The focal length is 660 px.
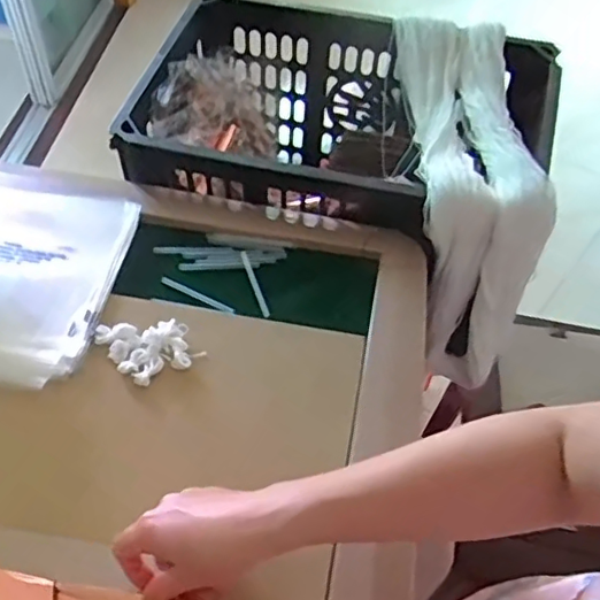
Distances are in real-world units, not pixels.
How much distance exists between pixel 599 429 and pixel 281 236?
36.4cm

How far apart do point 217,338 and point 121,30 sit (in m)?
2.366

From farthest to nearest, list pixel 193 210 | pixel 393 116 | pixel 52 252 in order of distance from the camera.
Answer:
pixel 393 116
pixel 193 210
pixel 52 252

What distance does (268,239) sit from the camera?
67.7 cm

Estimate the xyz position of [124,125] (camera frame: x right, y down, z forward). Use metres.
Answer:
(-0.186, -0.180, 0.716)

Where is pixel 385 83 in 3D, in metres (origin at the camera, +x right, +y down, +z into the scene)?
(0.107, -0.271, 0.893)

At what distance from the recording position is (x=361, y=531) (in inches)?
15.90

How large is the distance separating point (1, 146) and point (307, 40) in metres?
1.636

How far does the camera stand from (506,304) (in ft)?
2.248

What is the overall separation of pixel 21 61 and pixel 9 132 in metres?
0.233

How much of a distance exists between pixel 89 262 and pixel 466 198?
359 mm

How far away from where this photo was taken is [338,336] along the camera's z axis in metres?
0.604

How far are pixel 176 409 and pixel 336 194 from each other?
0.921 ft

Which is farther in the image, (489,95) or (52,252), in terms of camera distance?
(489,95)

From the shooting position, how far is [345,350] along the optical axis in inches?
23.61

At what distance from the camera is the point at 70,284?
0.607m

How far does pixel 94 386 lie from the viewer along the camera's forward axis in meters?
0.547

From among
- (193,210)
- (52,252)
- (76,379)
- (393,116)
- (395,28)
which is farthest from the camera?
(393,116)

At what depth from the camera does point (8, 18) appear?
2.000 metres

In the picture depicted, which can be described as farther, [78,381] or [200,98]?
[200,98]

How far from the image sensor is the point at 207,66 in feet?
2.872

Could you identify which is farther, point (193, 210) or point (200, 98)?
point (200, 98)

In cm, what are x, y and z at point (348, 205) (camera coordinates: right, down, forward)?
(4.8, -9.4, 69.2)
